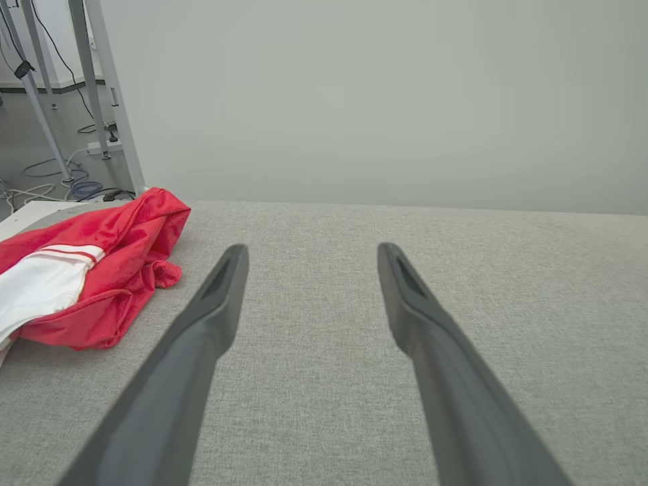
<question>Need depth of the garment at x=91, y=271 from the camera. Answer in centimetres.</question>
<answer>Maybe 24.1 cm.</answer>
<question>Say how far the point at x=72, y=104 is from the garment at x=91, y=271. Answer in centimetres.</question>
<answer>approx 283.7 cm</answer>
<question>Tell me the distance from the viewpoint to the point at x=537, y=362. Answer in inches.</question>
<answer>The camera is 10.5 in from the point at x=537, y=362.</answer>
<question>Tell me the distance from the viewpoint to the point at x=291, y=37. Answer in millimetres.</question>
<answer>537 mm from the camera.</answer>
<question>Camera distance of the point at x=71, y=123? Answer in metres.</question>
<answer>Close to 1.858 m.</answer>
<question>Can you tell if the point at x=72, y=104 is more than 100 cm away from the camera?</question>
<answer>yep</answer>
